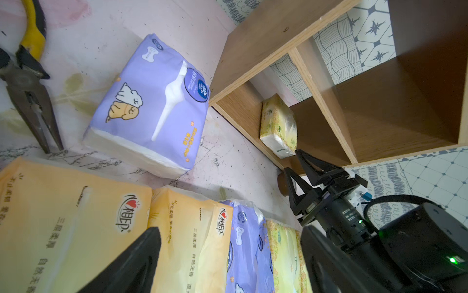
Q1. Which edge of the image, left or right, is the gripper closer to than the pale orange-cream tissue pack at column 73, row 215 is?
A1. right

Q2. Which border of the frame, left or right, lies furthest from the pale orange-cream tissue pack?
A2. right

